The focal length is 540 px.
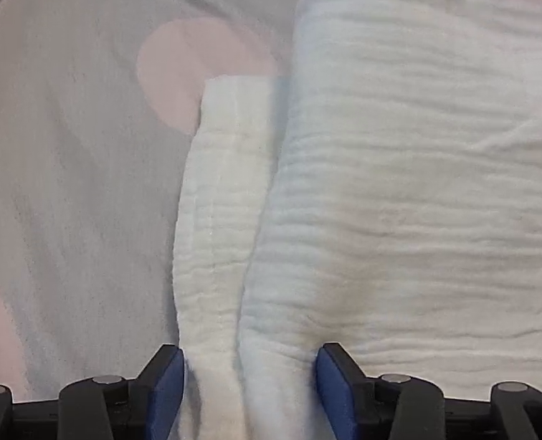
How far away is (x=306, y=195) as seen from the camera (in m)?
0.173

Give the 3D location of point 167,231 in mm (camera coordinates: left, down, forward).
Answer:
(41, 4, 208)

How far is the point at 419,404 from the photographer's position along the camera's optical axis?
0.095 metres

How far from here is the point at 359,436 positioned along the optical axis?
103 mm

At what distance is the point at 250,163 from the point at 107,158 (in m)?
0.060

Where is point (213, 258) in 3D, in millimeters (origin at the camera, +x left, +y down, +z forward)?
(21, 14, 191)

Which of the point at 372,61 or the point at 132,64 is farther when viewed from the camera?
the point at 132,64

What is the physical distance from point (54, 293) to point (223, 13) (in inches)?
6.59

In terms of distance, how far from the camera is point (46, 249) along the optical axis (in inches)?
7.60

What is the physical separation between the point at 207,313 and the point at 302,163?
2.35 inches

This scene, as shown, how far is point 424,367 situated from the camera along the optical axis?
16.7 centimetres

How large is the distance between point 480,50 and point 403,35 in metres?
0.031

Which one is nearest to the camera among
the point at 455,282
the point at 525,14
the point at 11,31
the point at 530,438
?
the point at 530,438

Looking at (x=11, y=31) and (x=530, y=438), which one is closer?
(x=530, y=438)

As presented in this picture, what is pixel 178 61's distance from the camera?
0.811 ft

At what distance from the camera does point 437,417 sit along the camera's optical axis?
0.292 feet

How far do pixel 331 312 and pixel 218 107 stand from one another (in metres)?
0.112

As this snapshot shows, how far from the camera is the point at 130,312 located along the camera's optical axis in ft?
0.625

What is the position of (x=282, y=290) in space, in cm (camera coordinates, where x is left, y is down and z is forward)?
(-0.4, 2.2, 16.8)

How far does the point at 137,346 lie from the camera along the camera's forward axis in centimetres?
18.5

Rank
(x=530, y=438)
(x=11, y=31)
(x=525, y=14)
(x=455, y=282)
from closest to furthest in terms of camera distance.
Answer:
(x=530, y=438)
(x=455, y=282)
(x=525, y=14)
(x=11, y=31)

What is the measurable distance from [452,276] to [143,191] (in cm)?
12.4

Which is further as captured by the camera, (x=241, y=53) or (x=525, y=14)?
(x=241, y=53)
